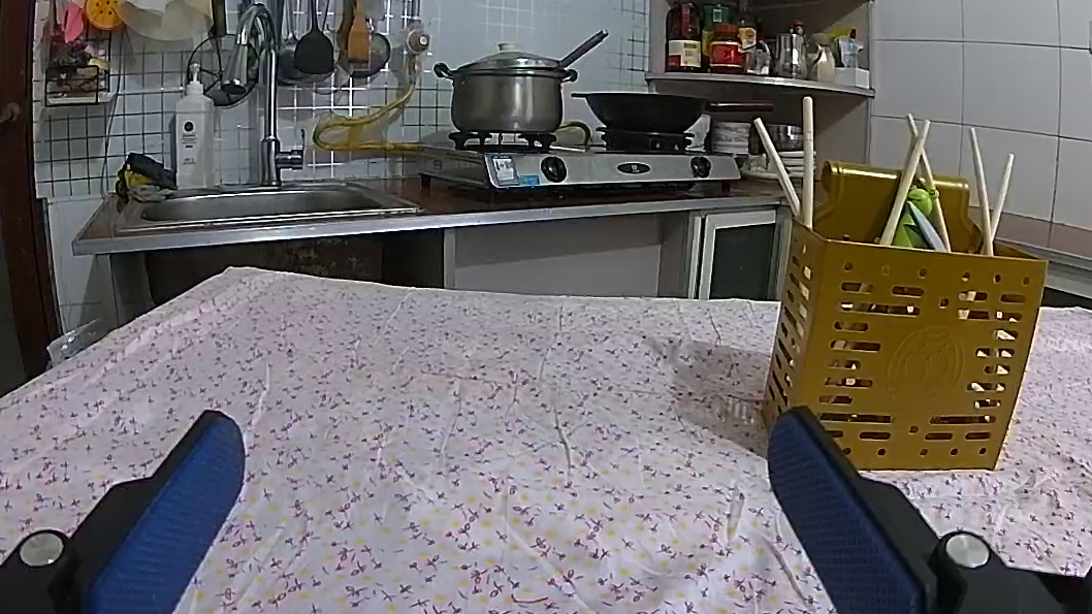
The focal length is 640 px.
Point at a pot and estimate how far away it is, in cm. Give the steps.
Pixel: (505, 91)
Endpoints: (520, 46), (530, 133)
Apparent size = sqrt((530 - 520)**2 + (133 - 46)**2) = 88 px
True size ~ 18.8 cm
Depth = focal length * true size / apparent size = 640 * 18.8 / 88 = 136.7 cm
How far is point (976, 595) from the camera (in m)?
0.049
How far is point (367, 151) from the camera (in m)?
1.540
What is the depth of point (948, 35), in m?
1.490
